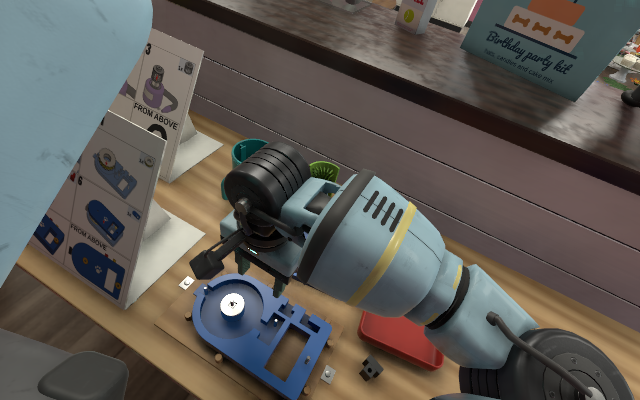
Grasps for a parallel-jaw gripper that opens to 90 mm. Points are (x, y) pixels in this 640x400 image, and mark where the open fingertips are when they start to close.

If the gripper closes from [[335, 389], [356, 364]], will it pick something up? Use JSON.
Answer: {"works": false, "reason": "slips"}

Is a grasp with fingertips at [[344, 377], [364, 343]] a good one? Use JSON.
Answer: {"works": false, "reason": "misses"}

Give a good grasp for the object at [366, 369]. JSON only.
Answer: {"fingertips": [[357, 356], [378, 385]]}

